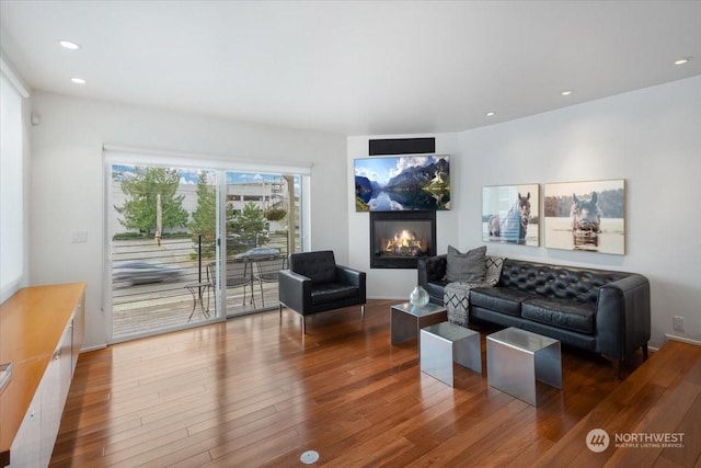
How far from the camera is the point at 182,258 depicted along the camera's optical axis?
4.34 metres

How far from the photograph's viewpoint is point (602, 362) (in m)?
3.18

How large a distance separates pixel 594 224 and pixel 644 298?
0.98 m

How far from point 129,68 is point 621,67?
4.34m

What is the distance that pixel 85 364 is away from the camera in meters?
3.28

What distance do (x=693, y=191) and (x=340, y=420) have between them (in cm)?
387

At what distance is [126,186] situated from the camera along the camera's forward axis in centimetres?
393

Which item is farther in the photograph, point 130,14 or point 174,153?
point 174,153

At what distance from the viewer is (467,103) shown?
396cm

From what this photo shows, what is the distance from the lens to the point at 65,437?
7.22 ft

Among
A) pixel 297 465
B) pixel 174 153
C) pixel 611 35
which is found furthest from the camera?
pixel 174 153

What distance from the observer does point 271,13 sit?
214 centimetres

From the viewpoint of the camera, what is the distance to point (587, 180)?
3904 millimetres

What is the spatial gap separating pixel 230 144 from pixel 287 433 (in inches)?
141

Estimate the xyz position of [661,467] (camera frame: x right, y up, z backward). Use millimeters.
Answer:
(1639, -1232, -1761)

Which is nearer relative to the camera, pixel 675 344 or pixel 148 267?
pixel 675 344

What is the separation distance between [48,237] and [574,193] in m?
5.80

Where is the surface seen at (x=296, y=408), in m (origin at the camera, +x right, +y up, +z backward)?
(-0.41, -1.32, -2.52)

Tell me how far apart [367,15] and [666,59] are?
265 centimetres

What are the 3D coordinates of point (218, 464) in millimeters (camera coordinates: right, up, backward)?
(-777, -1355, -1965)

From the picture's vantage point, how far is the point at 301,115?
4324mm

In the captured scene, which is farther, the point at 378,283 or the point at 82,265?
the point at 378,283

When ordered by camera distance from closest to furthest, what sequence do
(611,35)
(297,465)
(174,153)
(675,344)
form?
(297,465)
(611,35)
(675,344)
(174,153)
